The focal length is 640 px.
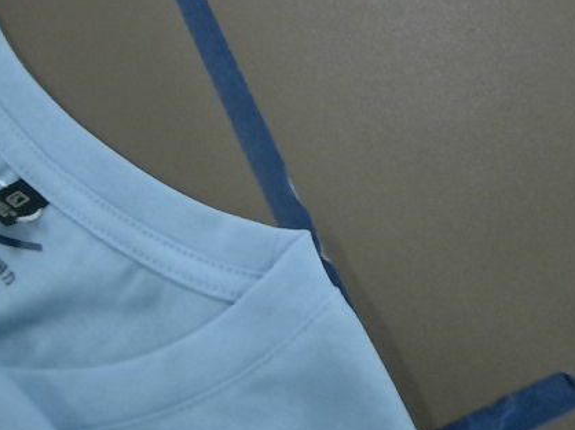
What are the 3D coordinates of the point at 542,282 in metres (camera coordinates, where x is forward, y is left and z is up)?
(0.176, -0.071, -0.019)

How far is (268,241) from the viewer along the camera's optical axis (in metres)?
0.19

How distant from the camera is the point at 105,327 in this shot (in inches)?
7.64

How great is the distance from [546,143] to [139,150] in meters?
0.13

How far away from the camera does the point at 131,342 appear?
0.628 feet

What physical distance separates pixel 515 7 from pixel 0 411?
0.658ft

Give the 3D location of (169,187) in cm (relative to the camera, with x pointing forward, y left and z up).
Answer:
(20.4, 3.7, 0.9)

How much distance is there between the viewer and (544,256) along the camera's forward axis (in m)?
0.18

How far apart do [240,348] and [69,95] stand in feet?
0.35

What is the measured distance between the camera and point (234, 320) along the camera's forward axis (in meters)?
0.19

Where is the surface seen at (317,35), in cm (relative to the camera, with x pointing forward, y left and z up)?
(21.1, -1.0, 6.1)

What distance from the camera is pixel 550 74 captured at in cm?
19.2

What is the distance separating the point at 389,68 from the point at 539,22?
5.0cm

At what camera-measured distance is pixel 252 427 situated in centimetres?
17.8

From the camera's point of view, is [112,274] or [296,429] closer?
[296,429]

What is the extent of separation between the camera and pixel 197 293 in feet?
0.63

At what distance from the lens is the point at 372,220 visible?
190mm

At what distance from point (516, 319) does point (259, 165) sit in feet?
0.29

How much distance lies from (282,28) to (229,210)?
0.217 ft

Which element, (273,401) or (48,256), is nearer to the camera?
(273,401)
